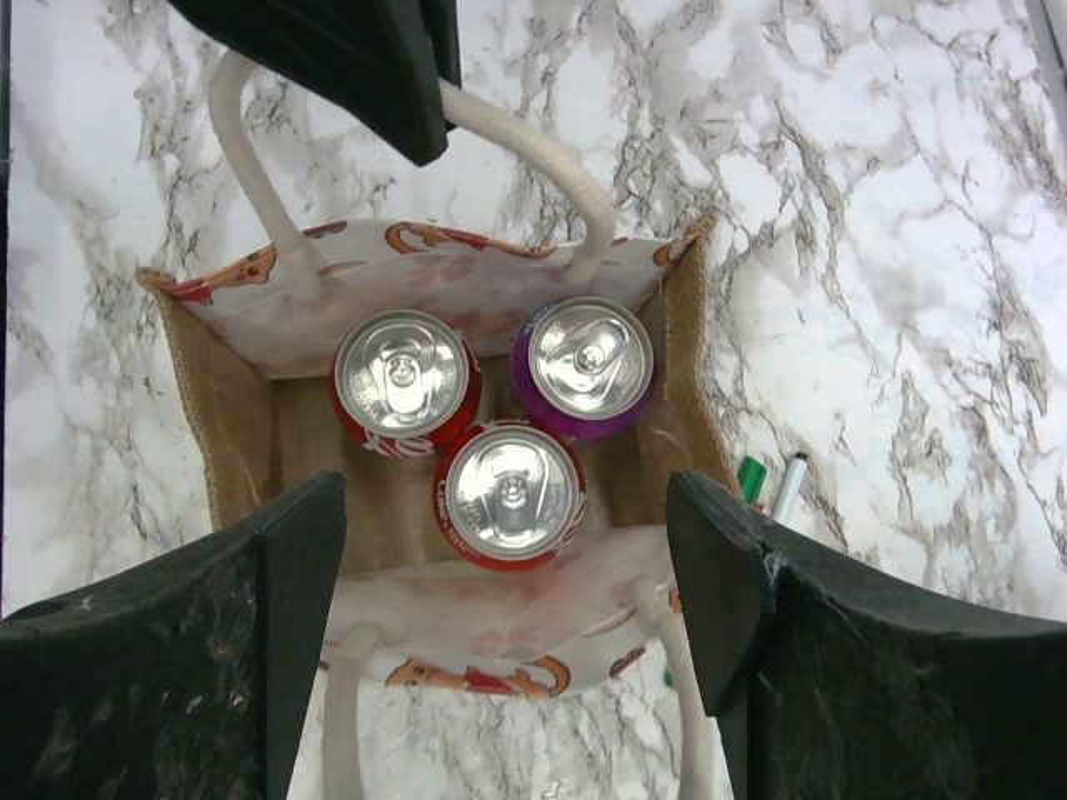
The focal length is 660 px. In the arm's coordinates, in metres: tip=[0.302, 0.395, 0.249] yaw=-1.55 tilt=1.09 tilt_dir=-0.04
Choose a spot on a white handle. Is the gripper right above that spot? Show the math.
White handle: at (464, 109)
Spot straight below the gripper: (478, 509)
Offset right in the picture ≈ -0.011 m
Offset up in the picture ≈ 0.107 m
Picture right, in the arm's axes = (cos(yaw), sin(yaw)) = (cos(-1.55), sin(-1.55)) = (0.021, -1.000)
Picture up, in the arm's axes = (-sin(yaw), cos(yaw)) = (1.000, 0.021)
Move = offset right × picture right + offset up × picture up = -0.011 × (0.021, -1.000) + 0.107 × (1.000, 0.021) = (0.107, 0.013) m
New position = tip + move = (0.302, 0.395) + (0.107, 0.013) = (0.409, 0.408) m
Distance to move = √(0.107² + 0.013²) = 0.108 m
Lined up (within 0.02 m)? 0.108 ≥ 0.02, so no
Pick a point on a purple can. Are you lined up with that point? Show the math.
Purple can: at (584, 350)
Spot straight below the gripper: (478, 509)
Offset right in the picture ≈ 0.044 m
Offset up in the picture ≈ 0.066 m
Picture right, in the arm's axes = (cos(yaw), sin(yaw)) = (cos(-1.55), sin(-1.55)) = (0.021, -1.000)
Picture up, in the arm's axes = (-sin(yaw), cos(yaw)) = (1.000, 0.021)
Move = offset right × picture right + offset up × picture up = 0.044 × (0.021, -1.000) + 0.066 × (1.000, 0.021) = (0.067, -0.043) m
New position = tip + move = (0.302, 0.395) + (0.067, -0.043) = (0.369, 0.352) m
Distance to move = √(0.067² + (-0.043)²) = 0.080 m
Lined up (within 0.02 m)? 0.080 ≥ 0.02, so no
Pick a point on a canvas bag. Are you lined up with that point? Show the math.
Canvas bag: at (420, 617)
Spot straight below the gripper: (478, 509)
Offset right in the picture ≈ -0.023 m
Offset up in the picture ≈ -0.045 m
Picture right, in the arm's axes = (cos(yaw), sin(yaw)) = (cos(-1.55), sin(-1.55)) = (0.021, -1.000)
Picture up, in the arm's axes = (-sin(yaw), cos(yaw)) = (1.000, 0.021)
Move = offset right × picture right + offset up × picture up = -0.023 × (0.021, -1.000) + (-0.045) × (1.000, 0.021) = (-0.045, 0.022) m
New position = tip + move = (0.302, 0.395) + (-0.045, 0.022) = (0.257, 0.417) m
Distance to move = √((-0.045)² + 0.022²) = 0.050 m
Lined up (within 0.02 m)? 0.050 ≥ 0.02, so no
